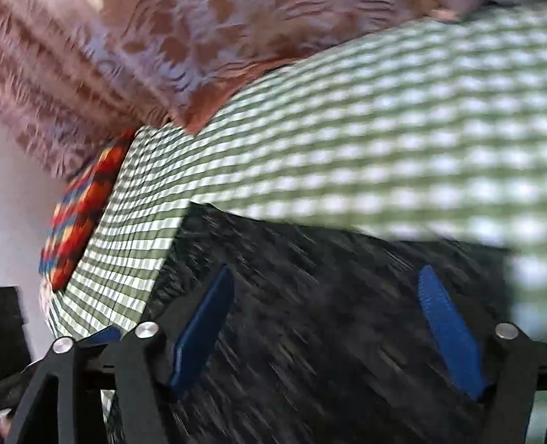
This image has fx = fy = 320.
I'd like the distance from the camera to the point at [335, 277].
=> The point at [335, 277] sits about 0.197 meters away.
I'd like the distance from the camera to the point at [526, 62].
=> The point at [526, 62] sits about 0.179 meters away.
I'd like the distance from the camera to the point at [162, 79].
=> The point at [162, 79] sits about 0.466 meters away.
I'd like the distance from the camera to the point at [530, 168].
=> The point at [530, 168] sits about 0.152 meters away.
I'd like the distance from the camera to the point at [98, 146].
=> The point at [98, 146] sits about 0.850 meters away.
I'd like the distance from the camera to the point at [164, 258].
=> The point at [164, 258] sits about 0.366 meters away.
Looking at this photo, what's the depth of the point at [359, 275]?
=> Estimated at 0.187 meters.
